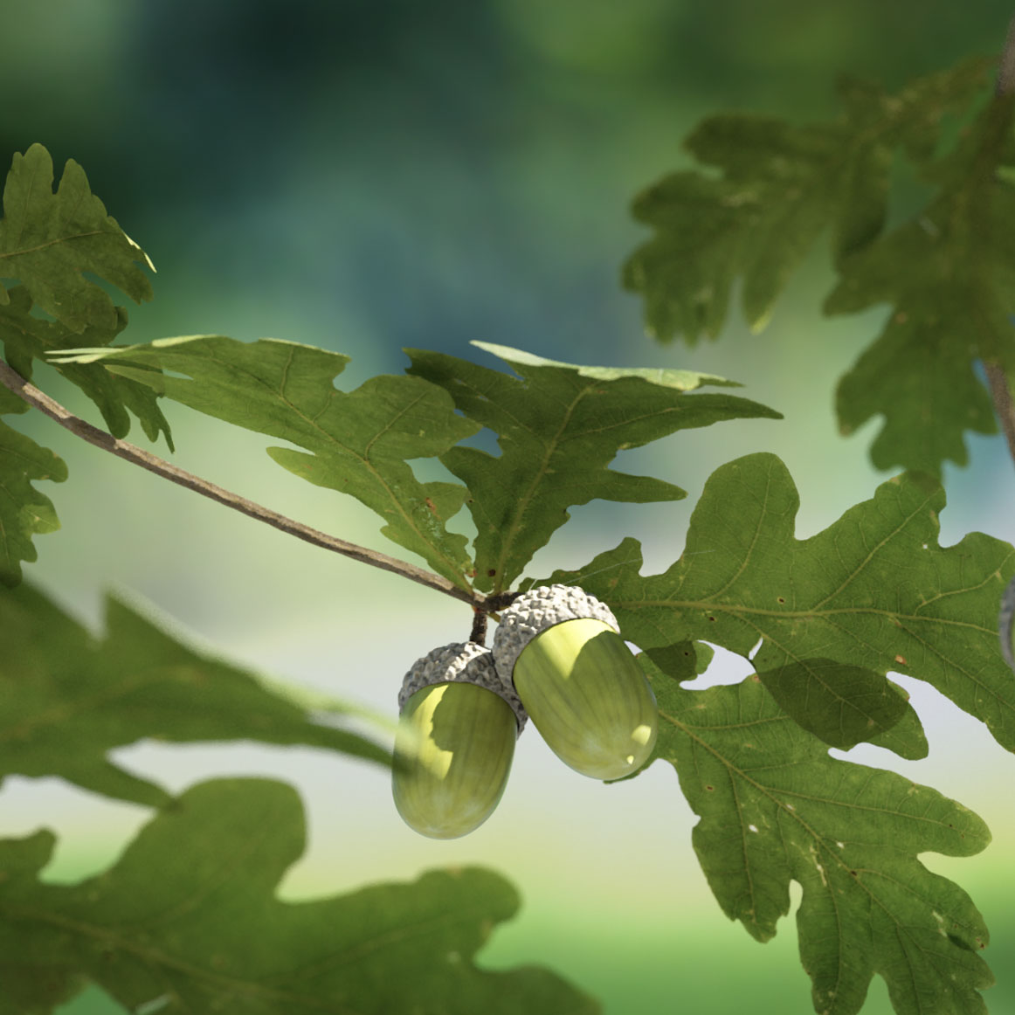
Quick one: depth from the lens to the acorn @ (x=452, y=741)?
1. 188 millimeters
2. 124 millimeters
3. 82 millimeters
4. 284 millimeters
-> 1. 188 millimeters
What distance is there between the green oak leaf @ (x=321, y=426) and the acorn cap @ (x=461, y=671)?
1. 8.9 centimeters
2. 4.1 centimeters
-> 2. 4.1 centimeters
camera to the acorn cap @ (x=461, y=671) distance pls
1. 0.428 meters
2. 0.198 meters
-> 2. 0.198 meters
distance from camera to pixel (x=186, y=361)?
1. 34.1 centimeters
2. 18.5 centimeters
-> 2. 18.5 centimeters
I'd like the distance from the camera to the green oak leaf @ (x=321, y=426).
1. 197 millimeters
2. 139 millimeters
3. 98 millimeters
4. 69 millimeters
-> 1. 197 millimeters
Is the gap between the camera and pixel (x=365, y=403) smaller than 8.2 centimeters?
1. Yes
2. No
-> 2. No
